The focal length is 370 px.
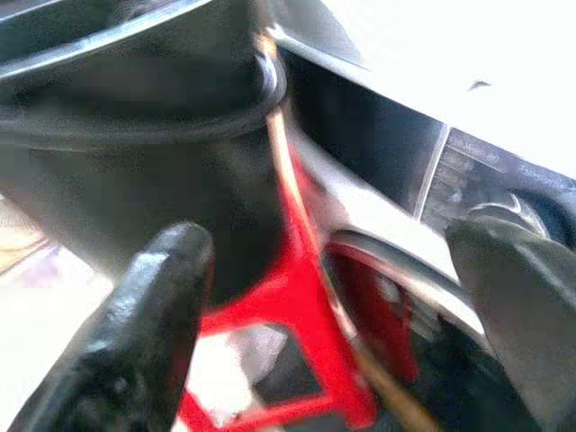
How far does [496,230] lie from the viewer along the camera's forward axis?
3.28 inches

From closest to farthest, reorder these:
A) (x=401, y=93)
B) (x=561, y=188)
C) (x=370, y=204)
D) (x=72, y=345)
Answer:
1. (x=72, y=345)
2. (x=561, y=188)
3. (x=401, y=93)
4. (x=370, y=204)

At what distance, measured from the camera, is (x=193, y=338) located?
0.08 metres

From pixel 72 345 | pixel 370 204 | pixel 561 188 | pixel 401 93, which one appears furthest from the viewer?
pixel 370 204

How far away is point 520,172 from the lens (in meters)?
0.20

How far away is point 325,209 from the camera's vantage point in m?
0.43

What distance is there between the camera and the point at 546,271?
0.07 metres

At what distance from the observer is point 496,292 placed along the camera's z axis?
0.270 feet

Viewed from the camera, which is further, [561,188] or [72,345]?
[561,188]

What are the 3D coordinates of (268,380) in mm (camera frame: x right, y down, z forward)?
(-50, 406, 871)

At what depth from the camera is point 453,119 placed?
226mm

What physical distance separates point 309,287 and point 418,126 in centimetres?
27.2

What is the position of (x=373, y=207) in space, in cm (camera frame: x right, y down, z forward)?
(8.0, -0.4, 34.9)

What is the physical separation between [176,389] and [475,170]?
21.9 cm

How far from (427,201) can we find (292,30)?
191mm

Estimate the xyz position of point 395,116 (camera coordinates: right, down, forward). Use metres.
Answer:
(0.078, -0.069, 0.266)

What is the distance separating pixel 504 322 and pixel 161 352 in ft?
0.23

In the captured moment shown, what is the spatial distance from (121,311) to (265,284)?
1.260ft

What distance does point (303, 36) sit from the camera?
0.32m

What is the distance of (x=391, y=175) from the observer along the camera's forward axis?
1.008 ft

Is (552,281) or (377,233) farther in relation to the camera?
(377,233)

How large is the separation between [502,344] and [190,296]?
69 millimetres

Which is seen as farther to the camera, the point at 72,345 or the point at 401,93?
the point at 401,93
